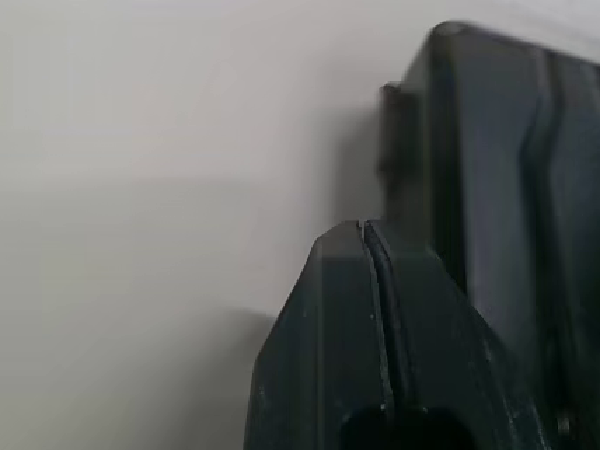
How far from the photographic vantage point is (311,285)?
0.068 metres

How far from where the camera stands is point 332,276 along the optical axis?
6.8 centimetres

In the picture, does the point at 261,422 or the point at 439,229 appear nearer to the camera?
the point at 261,422

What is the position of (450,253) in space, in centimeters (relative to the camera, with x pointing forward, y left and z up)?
(9.8, -2.7, -0.5)

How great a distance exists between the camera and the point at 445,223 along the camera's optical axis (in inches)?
4.02

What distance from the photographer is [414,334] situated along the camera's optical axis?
0.063 meters

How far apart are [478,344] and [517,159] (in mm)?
67

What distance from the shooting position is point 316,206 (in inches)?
4.97

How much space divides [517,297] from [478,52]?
0.202 ft

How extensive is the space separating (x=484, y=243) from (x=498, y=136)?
30 millimetres

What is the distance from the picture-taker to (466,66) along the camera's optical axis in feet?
0.407

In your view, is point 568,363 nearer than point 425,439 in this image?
No

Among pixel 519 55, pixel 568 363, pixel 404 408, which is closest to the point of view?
pixel 404 408

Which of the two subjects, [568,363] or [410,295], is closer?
[410,295]

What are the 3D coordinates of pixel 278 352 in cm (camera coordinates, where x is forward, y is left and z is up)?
(6.3, 0.2, -1.4)

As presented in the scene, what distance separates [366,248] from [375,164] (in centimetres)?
6.7

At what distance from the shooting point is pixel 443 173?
0.360ft

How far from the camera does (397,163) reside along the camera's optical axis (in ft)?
0.400

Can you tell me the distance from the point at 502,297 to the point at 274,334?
4.9cm

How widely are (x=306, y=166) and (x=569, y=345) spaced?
0.067 metres

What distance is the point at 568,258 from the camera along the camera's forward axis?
105 mm

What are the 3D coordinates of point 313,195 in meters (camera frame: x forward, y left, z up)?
(0.128, -0.003, 0.007)

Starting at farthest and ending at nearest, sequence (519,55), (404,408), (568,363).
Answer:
(519,55) → (568,363) → (404,408)
